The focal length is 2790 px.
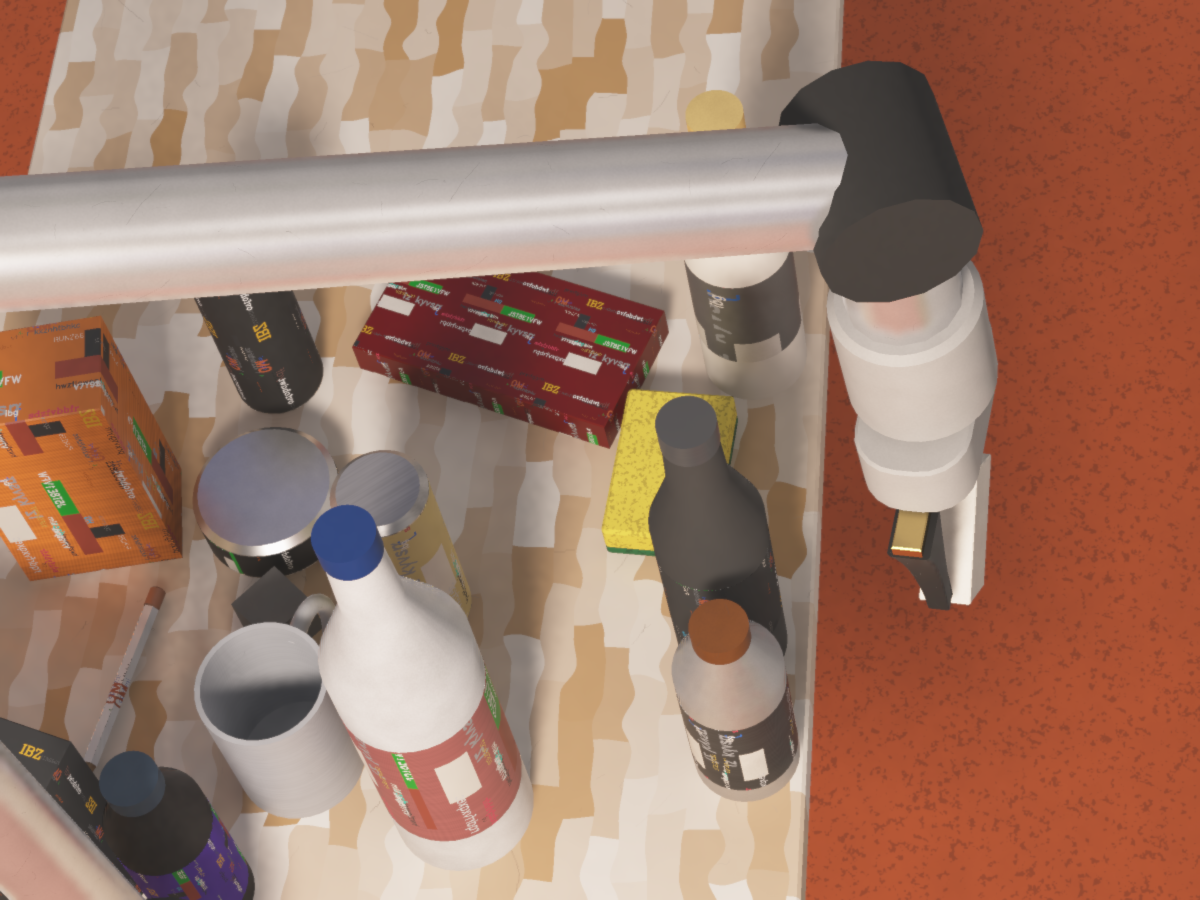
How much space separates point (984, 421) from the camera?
3.495 feet

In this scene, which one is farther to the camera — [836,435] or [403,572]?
[836,435]

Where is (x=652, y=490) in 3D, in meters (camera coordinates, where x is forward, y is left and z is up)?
(1.564, -0.029, -0.023)

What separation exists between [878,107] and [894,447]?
161 millimetres

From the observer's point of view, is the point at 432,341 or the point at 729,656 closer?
the point at 729,656

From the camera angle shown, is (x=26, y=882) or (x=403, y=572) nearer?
(x=26, y=882)

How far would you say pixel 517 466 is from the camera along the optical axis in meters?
1.614

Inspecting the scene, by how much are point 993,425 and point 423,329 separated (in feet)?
3.744

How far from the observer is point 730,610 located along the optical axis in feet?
4.522

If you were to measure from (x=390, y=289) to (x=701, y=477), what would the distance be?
0.366m

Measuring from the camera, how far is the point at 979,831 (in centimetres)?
246.5

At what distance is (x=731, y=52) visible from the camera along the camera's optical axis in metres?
1.749

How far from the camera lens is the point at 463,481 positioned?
63.53 inches

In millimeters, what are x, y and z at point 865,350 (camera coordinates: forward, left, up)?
(1000, -95, 36)

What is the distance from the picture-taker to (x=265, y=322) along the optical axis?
157.5cm

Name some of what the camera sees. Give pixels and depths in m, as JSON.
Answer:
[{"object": "bottle", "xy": [710, 524], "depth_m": 1.386}, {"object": "can", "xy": [264, 500], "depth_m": 1.584}]

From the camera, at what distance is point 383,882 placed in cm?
149.1

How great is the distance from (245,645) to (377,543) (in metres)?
0.255
